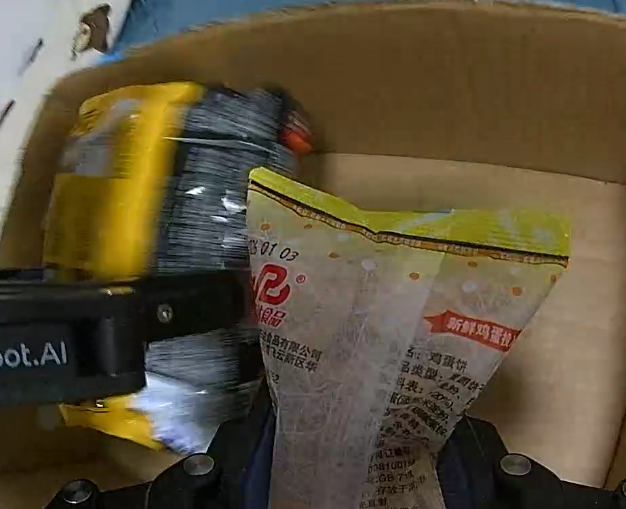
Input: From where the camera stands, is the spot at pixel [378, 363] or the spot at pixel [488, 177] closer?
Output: The spot at pixel [378, 363].
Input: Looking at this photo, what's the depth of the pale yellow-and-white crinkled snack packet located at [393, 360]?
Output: 8.3cm.
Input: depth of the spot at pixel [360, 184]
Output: 20.9cm.
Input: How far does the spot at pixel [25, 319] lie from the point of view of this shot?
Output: 7.8cm.
